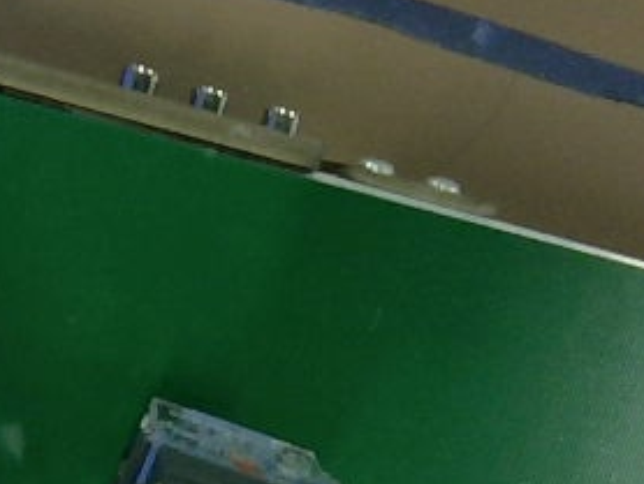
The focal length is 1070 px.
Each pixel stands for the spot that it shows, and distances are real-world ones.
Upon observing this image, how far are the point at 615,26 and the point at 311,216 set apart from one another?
0.434ft

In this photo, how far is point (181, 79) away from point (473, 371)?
103 millimetres

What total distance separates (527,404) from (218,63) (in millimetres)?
111

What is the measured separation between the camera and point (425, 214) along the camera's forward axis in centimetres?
21.4

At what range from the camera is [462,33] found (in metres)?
0.287

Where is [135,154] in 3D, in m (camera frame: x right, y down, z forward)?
(-0.034, -0.016, 0.194)

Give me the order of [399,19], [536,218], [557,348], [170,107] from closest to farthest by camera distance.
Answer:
[170,107] → [557,348] → [399,19] → [536,218]

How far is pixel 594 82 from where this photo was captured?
30.1 centimetres

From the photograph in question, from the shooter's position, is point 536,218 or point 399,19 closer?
point 399,19

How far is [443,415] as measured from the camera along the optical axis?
221 millimetres

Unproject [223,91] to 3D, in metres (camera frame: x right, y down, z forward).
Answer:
(-0.025, -0.037, 0.269)

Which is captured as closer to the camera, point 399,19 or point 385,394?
point 385,394

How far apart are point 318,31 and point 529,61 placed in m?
0.058

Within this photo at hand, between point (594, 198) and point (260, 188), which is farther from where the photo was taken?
point (594, 198)

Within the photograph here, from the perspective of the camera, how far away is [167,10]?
263 mm

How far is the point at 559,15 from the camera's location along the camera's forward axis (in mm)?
295

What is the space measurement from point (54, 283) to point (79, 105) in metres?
0.033

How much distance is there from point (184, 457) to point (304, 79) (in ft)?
0.426

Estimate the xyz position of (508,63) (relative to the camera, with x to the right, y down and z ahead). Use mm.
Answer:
(47, -46, 292)

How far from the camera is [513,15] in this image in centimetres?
29.1

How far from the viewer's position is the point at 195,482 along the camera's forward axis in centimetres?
16.4

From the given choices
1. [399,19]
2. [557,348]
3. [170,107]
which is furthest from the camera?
[399,19]

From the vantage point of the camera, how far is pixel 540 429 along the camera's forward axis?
22.8 cm
